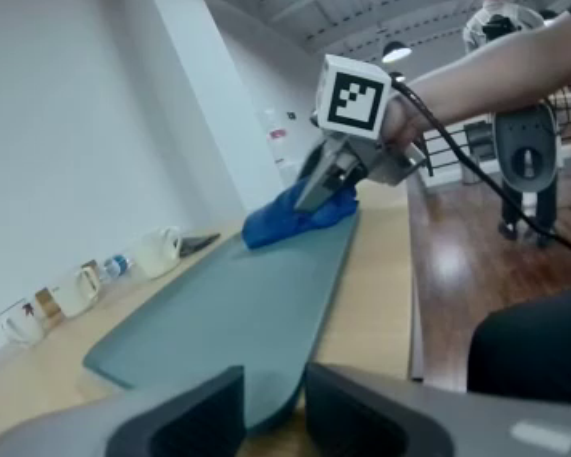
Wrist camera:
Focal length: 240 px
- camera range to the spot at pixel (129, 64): 1.009 m
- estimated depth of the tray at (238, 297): 0.216 m
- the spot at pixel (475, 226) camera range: 1.562 m
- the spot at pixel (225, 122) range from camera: 1.214 m
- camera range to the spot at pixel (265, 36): 2.535 m
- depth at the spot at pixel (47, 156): 0.655 m
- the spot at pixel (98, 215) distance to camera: 0.811 m
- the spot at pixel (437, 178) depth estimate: 2.808 m
